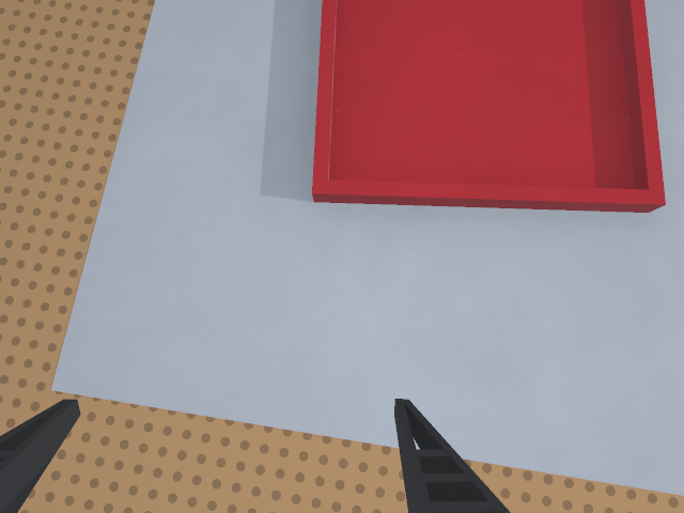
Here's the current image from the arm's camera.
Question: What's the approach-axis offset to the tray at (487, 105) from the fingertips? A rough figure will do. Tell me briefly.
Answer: The tray: 16 centimeters.

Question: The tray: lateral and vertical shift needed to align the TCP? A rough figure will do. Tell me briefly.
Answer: Go 11 centimeters right and 7 centimeters up.

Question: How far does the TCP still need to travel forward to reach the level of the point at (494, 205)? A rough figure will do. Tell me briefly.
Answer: Close to 13 centimeters.

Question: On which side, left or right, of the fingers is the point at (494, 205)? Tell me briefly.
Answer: Looks like right.

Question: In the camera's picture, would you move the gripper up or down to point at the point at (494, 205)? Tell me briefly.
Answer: In the picture, up.

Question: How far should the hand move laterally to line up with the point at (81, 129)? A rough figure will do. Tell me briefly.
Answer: Should be 11 centimeters left.

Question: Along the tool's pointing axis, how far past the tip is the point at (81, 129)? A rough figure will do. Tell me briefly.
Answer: Roughly 16 centimeters.

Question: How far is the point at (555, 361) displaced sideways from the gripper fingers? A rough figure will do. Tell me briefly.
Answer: Close to 13 centimeters right.

